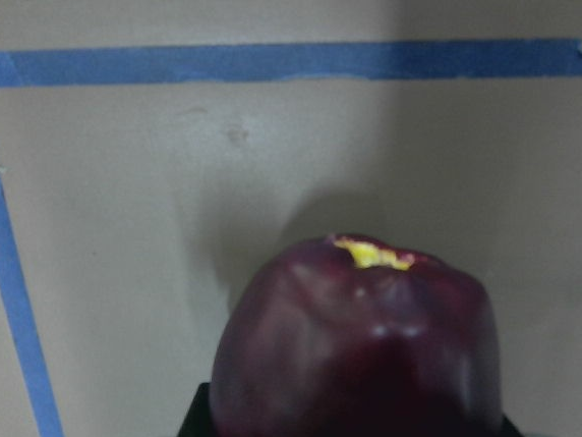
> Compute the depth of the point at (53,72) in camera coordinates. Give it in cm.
about 14.1 cm
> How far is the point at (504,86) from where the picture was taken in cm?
about 13.5 cm
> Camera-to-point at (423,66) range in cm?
about 13.4 cm
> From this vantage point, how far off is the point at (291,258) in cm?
about 15.3 cm
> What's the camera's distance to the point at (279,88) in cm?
about 13.9 cm
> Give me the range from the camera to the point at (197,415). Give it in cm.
about 12.8 cm
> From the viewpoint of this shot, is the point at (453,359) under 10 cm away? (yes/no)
no
